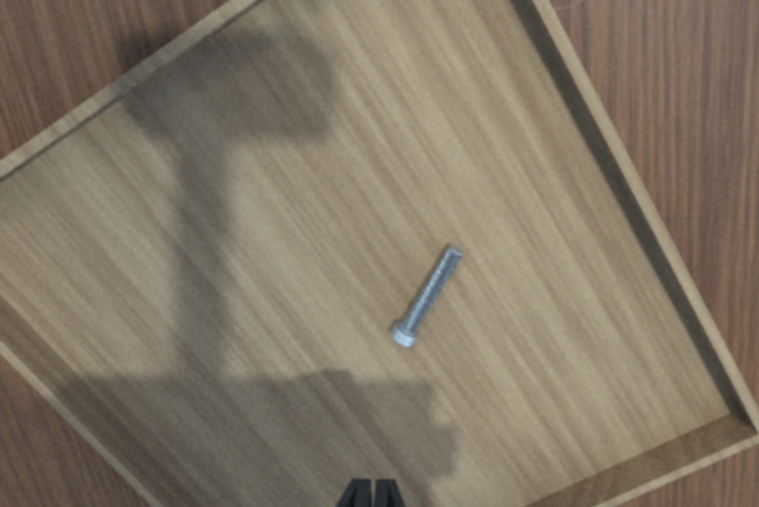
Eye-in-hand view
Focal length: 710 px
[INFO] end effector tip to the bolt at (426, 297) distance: 66 mm
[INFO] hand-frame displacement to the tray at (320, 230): left: 19 mm; up: 37 mm; forward: 68 mm
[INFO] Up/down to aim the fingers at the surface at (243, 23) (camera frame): up
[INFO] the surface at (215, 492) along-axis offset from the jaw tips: 69 mm
